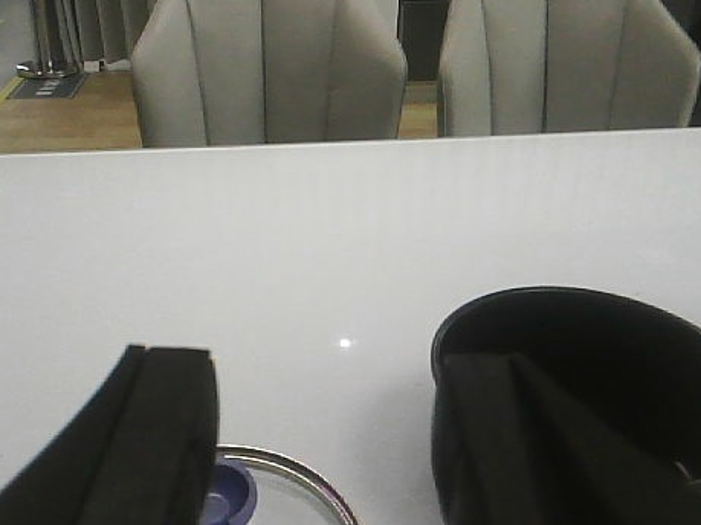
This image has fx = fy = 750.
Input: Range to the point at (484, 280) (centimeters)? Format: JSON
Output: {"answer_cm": 66.4}
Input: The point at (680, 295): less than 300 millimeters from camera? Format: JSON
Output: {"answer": false}
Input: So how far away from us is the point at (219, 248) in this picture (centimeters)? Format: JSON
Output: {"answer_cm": 70.5}
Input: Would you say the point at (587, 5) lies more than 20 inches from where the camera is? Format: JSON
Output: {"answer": true}
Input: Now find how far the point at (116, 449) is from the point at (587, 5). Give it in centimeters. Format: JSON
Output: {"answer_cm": 147.0}
